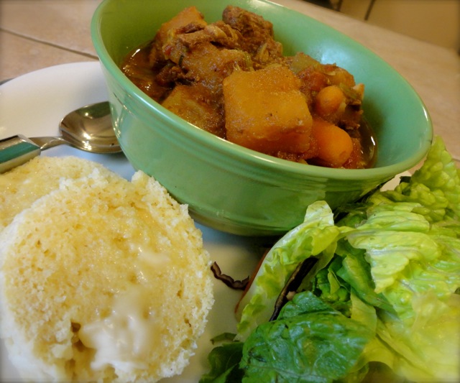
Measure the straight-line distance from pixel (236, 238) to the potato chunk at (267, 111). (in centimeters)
7.0 cm
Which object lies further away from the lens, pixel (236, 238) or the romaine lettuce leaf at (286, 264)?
Pixel (236, 238)
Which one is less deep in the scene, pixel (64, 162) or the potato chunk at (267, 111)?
The potato chunk at (267, 111)
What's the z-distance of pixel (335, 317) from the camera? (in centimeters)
22.6 cm
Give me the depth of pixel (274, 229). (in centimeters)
26.4 cm
